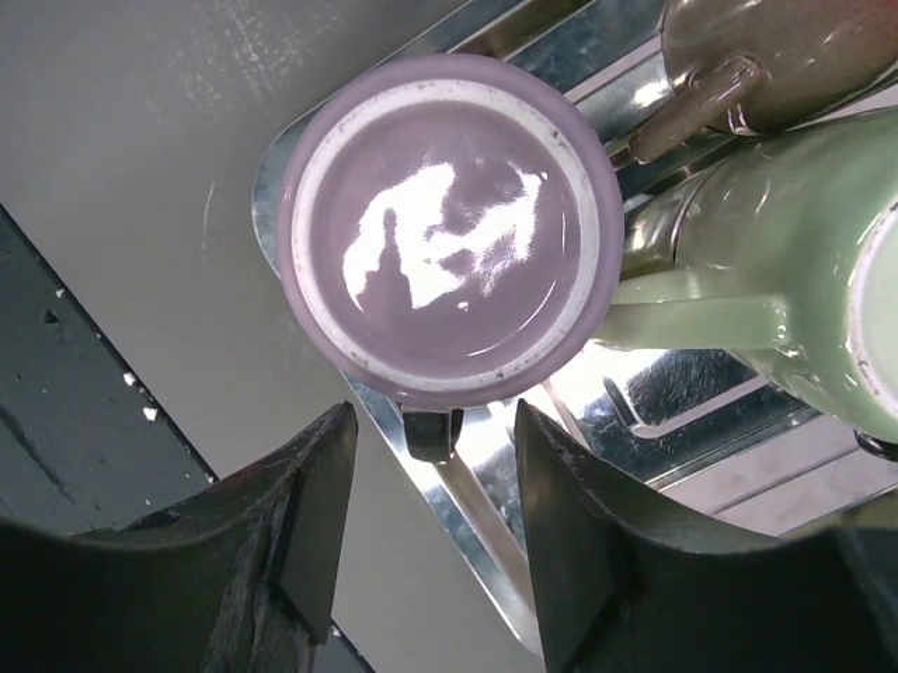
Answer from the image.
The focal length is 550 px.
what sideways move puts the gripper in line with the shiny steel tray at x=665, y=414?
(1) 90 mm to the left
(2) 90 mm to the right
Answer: 2
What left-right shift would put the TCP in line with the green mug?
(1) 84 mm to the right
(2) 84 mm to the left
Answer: 1
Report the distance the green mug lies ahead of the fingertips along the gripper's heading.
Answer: 16 mm
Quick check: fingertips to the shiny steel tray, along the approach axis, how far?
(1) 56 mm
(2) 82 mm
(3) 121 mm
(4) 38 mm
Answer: 4
